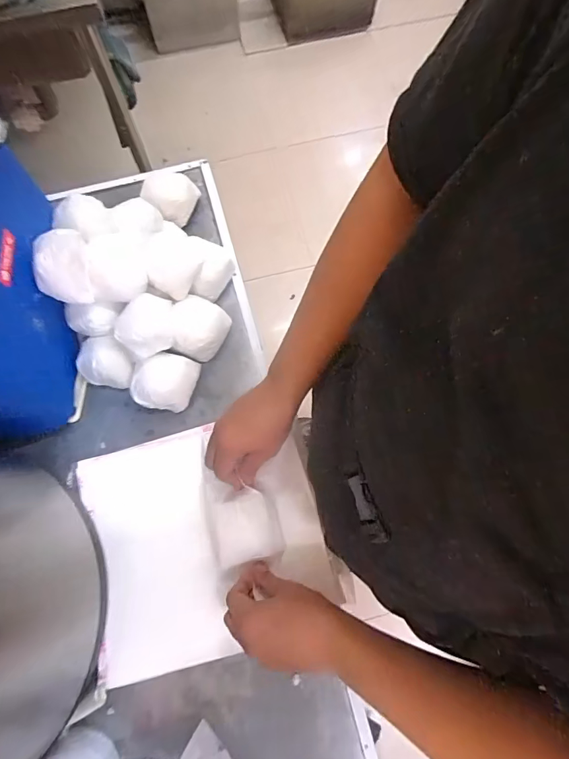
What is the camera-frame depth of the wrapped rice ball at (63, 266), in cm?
50.8
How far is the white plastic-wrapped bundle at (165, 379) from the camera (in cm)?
55.0
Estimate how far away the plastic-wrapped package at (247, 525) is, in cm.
49.5
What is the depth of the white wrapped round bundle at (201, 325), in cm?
58.3
